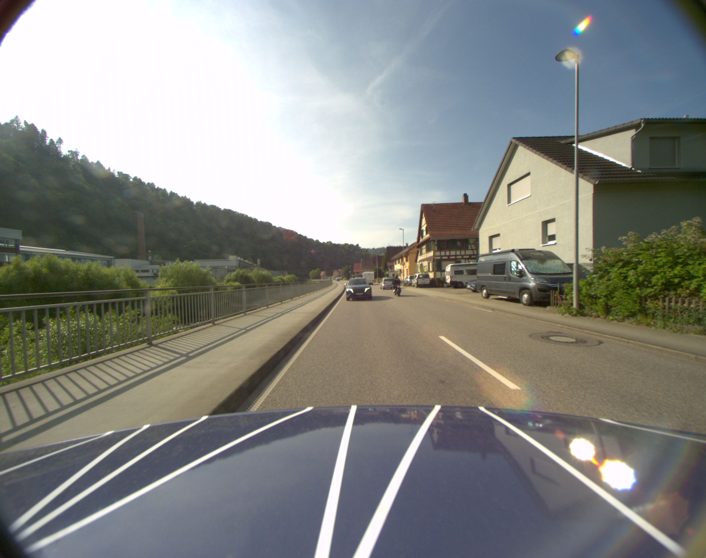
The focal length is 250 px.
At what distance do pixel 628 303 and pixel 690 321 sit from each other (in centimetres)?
118

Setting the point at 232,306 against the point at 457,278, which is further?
the point at 457,278

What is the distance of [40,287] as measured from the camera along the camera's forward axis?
26.5 m

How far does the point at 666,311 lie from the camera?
5671mm

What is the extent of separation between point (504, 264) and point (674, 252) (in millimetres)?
6171

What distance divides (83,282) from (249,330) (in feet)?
119

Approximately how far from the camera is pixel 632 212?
10.1m

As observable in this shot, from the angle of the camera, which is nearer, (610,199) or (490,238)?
(610,199)

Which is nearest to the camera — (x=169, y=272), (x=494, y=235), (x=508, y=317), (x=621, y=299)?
(x=621, y=299)

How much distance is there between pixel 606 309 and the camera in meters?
6.97

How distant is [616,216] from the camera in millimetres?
10068

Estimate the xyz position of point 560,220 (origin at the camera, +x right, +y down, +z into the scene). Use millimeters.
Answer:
(9663, -2899, 11650)

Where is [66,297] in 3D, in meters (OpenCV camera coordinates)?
(-31.98, 1.80, 27.54)

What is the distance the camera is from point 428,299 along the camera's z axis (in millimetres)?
17377

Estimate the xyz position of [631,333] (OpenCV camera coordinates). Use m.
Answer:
(6.76, 1.25, 6.04)

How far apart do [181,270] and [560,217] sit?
2461 inches

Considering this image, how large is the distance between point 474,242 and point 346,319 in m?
25.0

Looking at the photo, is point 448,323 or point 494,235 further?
point 494,235

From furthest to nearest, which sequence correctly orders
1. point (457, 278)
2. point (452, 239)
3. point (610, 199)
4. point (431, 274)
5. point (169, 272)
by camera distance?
point (169, 272) > point (431, 274) > point (452, 239) > point (457, 278) > point (610, 199)

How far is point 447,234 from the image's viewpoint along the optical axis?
29.6 metres

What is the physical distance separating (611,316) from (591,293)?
2.39ft

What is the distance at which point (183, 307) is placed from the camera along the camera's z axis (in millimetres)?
6534

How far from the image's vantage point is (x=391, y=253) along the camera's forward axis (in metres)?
73.6
